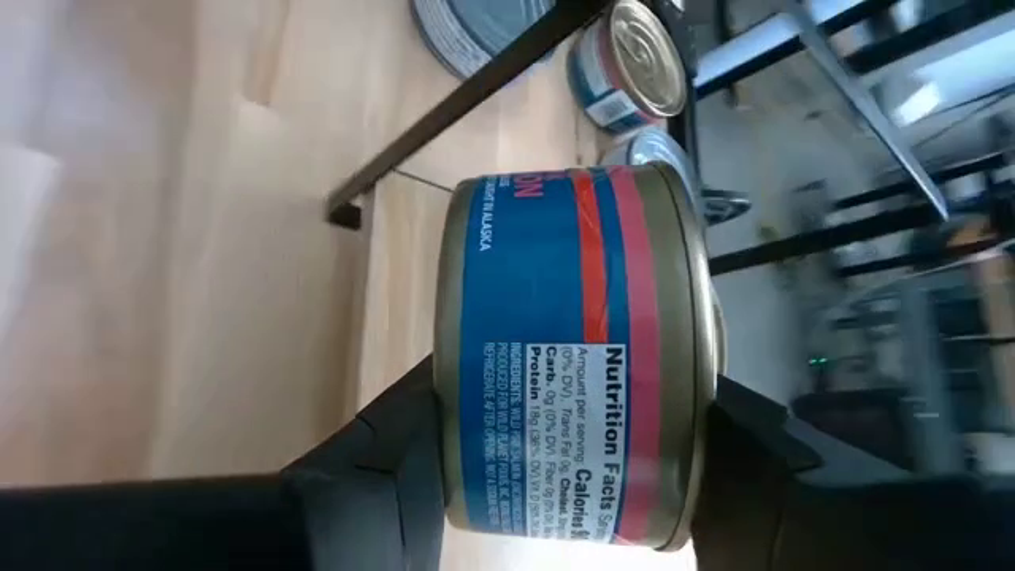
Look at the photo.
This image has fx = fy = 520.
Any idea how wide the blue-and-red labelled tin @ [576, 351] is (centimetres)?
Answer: Approx. 4.5 cm
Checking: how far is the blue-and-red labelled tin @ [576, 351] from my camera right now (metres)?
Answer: Approx. 0.081 m
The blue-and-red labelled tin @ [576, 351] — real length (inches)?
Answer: Approx. 2.6 in
